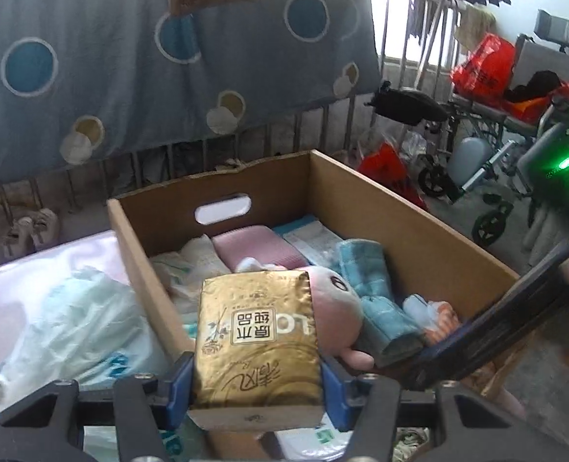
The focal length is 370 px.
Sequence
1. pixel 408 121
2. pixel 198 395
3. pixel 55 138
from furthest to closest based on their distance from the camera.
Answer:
1. pixel 408 121
2. pixel 55 138
3. pixel 198 395

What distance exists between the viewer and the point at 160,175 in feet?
5.039

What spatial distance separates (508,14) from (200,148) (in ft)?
6.572

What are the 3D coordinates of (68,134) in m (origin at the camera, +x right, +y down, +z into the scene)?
(-0.814, -0.395, 1.202)

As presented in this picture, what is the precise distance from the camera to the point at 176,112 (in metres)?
1.381

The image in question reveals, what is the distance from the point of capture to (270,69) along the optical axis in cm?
146.1

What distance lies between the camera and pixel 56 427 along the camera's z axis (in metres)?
0.062

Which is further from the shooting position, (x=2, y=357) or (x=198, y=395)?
(x=2, y=357)

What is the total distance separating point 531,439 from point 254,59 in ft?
5.130

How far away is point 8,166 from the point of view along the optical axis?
112.5 cm

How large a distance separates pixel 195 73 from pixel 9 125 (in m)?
0.759

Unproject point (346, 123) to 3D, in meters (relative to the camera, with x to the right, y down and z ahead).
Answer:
(0.325, -0.566, 1.844)

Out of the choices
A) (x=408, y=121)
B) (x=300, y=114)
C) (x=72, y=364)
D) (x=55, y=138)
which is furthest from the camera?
(x=300, y=114)

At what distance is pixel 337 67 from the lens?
5.269 feet

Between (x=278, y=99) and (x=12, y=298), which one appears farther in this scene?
(x=278, y=99)

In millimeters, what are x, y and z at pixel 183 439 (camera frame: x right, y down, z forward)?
(-70, 145, 220)

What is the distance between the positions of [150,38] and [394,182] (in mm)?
1214

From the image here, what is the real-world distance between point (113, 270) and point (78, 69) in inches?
41.93

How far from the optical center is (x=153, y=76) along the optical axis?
1.260 metres

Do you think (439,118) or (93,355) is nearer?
(93,355)

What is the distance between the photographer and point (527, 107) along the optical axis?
4.157ft

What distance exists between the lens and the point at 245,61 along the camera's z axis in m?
1.396

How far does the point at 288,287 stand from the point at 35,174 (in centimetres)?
147.4
